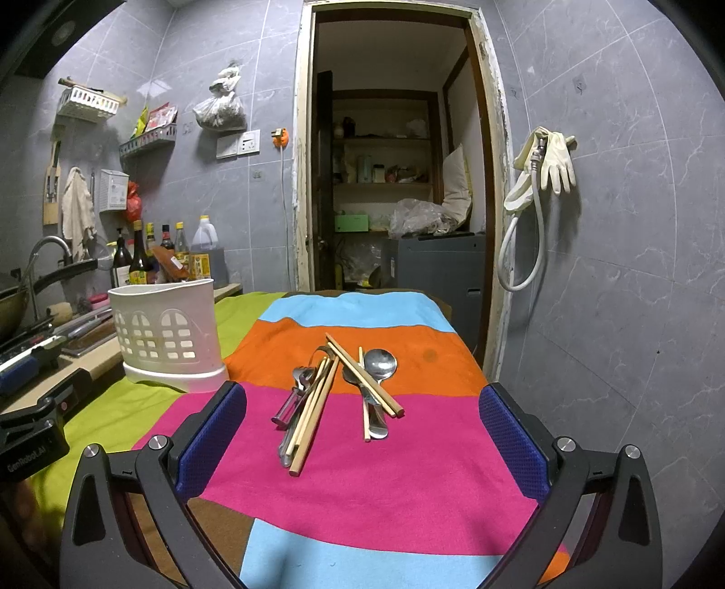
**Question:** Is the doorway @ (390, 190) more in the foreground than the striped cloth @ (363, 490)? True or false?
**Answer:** False.

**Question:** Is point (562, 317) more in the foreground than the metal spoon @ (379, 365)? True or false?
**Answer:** False.

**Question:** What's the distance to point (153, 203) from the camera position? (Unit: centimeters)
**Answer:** The depth is 84.5 cm.

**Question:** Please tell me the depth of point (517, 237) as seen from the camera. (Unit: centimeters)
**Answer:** I'd say 84.6 cm.

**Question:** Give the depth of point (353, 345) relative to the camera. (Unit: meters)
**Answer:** I'd estimate 0.412 m.

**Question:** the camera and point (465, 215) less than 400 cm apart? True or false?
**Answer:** True.

